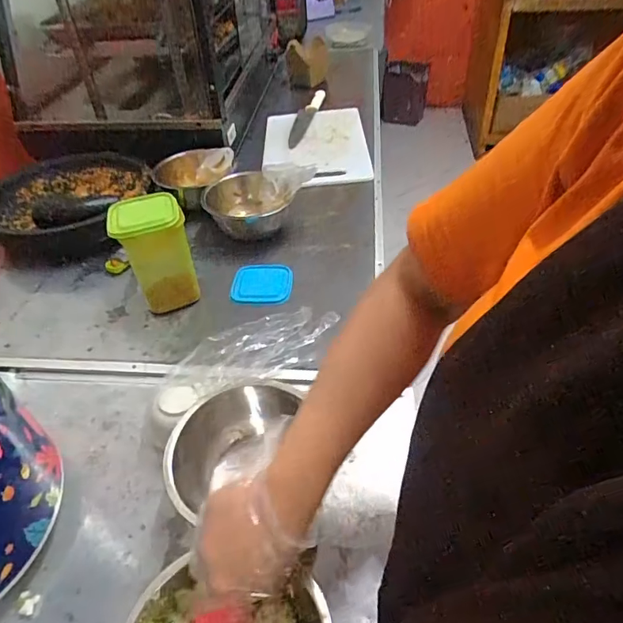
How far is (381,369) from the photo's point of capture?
1.255 ft

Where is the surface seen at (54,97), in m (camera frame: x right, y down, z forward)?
(-0.643, -0.534, 1.198)

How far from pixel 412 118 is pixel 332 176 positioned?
1.951 metres

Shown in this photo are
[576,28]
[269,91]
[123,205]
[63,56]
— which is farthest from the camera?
[576,28]

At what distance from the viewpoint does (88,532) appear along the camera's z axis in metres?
0.534

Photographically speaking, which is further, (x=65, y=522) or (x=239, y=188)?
(x=239, y=188)

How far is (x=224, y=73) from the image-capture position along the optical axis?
128.8cm

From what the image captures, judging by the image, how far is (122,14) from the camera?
1.133m

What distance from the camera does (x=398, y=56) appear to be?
7.910 feet

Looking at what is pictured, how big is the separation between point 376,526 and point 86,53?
112.6 cm

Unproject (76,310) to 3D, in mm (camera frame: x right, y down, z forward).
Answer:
(-384, -1, 782)

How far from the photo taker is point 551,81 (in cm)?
234.7

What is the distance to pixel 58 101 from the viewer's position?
1235 millimetres

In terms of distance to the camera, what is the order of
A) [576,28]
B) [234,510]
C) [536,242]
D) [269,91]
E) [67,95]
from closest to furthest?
[536,242] < [234,510] < [67,95] < [269,91] < [576,28]

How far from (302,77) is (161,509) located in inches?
51.84

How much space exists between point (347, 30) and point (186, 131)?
38.21 inches

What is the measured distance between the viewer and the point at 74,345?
27.99 inches

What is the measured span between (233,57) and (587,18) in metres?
1.922

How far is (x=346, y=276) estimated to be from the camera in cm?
83.5

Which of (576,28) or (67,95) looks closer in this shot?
(67,95)

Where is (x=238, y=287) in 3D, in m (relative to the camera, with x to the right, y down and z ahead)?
(-0.118, -0.038, 0.775)

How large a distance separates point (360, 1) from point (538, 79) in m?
0.963

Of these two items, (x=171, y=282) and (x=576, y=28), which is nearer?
(x=171, y=282)
